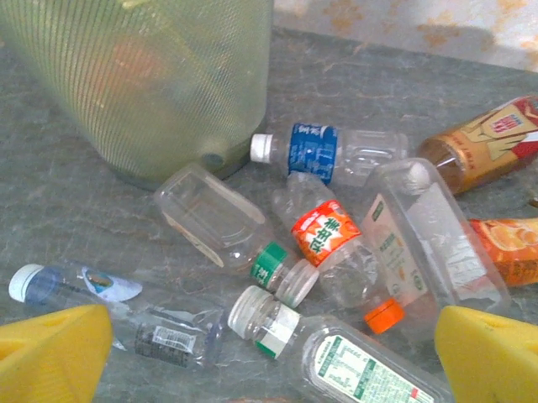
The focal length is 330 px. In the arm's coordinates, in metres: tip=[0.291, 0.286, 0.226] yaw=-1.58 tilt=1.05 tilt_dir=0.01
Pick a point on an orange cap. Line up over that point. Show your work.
Orange cap: at (389, 312)
Spot straight below the gripper: (282, 384)
Gap right in the picture ≈ 0.087 m
Gap up in the picture ≈ 0.046 m
Picture right, in the arm's axes = (cos(yaw), sin(yaw)) = (cos(-1.58), sin(-1.58)) = (-0.009, -1.000)
Picture up, in the arm's axes = (-sin(yaw), cos(yaw)) = (1.000, -0.009)
Move = gap right × picture right + gap up × picture up = 0.087 × (-0.009, -1.000) + 0.046 × (1.000, -0.009) = (0.045, -0.087) m
Goal = tip + move = (0.291, 0.286) + (0.045, -0.087) = (0.336, 0.199) m
Length of the move = √(0.045² + (-0.087)²) = 0.098 m
Already lined up (within 0.02 m)? 0.098 ≥ 0.02, so no
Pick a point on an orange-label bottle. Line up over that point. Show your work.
Orange-label bottle: at (325, 227)
Spot straight below the gripper: (282, 384)
Gap right in the picture ≈ 0.040 m
Gap up in the picture ≈ 0.113 m
Picture right, in the arm's axes = (cos(yaw), sin(yaw)) = (cos(-1.58), sin(-1.58)) = (-0.009, -1.000)
Picture up, in the arm's axes = (-sin(yaw), cos(yaw)) = (1.000, -0.009)
Move = gap right × picture right + gap up × picture up = 0.040 × (-0.009, -1.000) + 0.113 × (1.000, -0.009) = (0.113, -0.041) m
Goal = tip + move = (0.291, 0.286) + (0.113, -0.041) = (0.404, 0.245) m
Length of the move = √(0.113² + (-0.041)²) = 0.120 m
Already lined up (within 0.02 m)? 0.120 ≥ 0.02, so no
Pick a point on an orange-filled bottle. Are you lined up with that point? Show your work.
Orange-filled bottle: at (477, 151)
Spot straight below the gripper: (282, 384)
Gap right in the picture ≈ 0.196 m
Gap up in the picture ≈ 0.193 m
Picture right, in the arm's axes = (cos(yaw), sin(yaw)) = (cos(-1.58), sin(-1.58)) = (-0.009, -1.000)
Picture up, in the arm's axes = (-sin(yaw), cos(yaw)) = (1.000, -0.009)
Move = gap right × picture right + gap up × picture up = 0.196 × (-0.009, -1.000) + 0.193 × (1.000, -0.009) = (0.191, -0.198) m
Goal = tip + move = (0.291, 0.286) + (0.191, -0.198) = (0.482, 0.088) m
Length of the move = √(0.191² + (-0.198)²) = 0.275 m
Lined up (within 0.02 m)? 0.275 ≥ 0.02, so no
